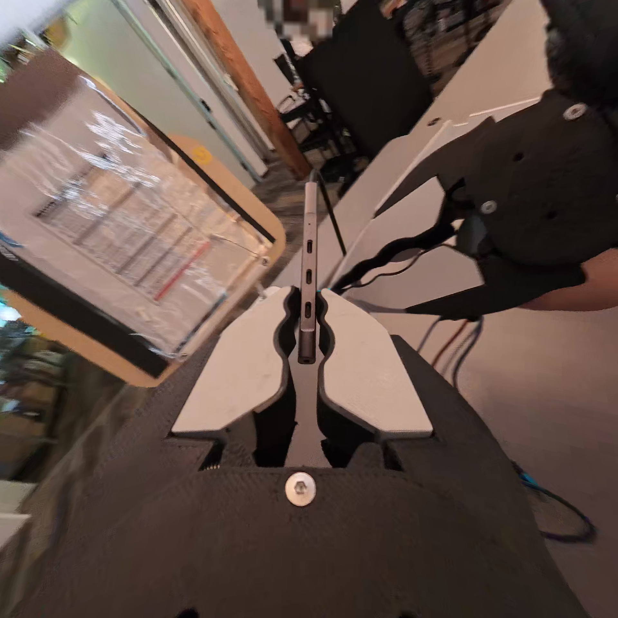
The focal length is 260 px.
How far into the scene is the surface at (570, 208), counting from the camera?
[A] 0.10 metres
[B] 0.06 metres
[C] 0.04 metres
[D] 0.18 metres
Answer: [A] 0.10 metres
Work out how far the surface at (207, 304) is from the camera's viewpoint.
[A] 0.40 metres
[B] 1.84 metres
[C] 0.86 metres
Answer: [A] 0.40 metres
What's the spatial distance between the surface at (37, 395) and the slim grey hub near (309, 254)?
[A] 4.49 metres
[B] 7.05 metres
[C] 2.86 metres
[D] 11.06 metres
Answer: [A] 4.49 metres
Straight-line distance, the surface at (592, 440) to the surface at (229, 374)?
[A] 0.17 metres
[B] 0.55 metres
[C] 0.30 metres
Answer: [C] 0.30 metres
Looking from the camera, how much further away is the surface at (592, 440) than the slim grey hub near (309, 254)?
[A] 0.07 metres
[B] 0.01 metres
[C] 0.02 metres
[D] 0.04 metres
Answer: [A] 0.07 metres
